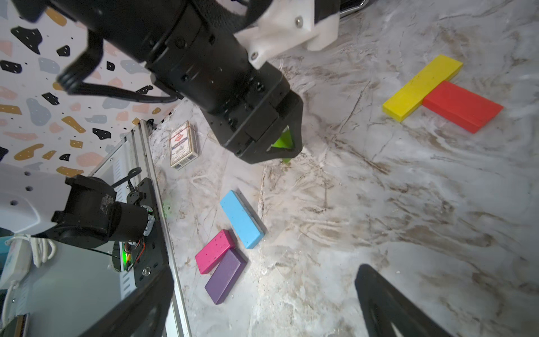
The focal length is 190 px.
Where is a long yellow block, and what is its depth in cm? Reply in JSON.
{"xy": [440, 70], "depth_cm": 23.0}
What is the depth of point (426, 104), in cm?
23.2
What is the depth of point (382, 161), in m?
0.236
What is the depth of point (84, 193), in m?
0.278
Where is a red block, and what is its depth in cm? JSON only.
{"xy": [457, 104], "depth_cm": 21.0}
